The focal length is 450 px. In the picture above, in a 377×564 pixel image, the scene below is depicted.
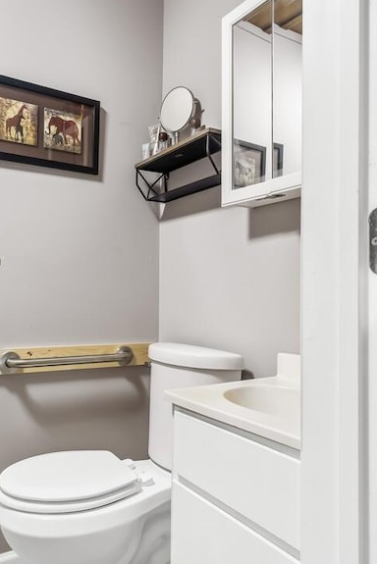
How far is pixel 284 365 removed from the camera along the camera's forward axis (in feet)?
4.47

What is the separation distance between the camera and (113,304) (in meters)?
1.87

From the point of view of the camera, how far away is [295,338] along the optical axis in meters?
1.37

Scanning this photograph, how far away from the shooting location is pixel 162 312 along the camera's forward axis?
6.49ft

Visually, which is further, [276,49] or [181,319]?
[181,319]

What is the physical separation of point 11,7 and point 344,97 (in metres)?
1.59

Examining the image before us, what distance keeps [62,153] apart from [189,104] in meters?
0.53

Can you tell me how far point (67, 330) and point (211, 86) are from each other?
110 centimetres

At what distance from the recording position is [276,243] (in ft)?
4.78

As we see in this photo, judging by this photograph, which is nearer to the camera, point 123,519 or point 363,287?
point 363,287

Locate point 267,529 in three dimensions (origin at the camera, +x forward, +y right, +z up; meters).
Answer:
(0.79, 0.14, -0.45)

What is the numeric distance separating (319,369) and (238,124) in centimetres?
106

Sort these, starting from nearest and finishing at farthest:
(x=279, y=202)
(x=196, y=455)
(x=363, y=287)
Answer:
(x=363, y=287) → (x=196, y=455) → (x=279, y=202)

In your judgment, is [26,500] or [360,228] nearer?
[360,228]

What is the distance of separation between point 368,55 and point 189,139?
1.08 metres

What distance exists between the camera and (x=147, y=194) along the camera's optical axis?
198 cm

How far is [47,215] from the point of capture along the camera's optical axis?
1.71 metres

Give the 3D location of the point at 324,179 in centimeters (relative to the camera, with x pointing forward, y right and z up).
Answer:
(61, 18, 13)

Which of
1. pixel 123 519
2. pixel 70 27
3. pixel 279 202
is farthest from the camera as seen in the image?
pixel 70 27

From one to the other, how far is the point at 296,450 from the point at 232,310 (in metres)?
0.88

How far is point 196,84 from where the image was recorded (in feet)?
5.99

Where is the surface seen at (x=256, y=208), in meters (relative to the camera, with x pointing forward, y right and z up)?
(1.53, 0.23, 0.24)

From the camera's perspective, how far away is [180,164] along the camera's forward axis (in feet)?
6.06
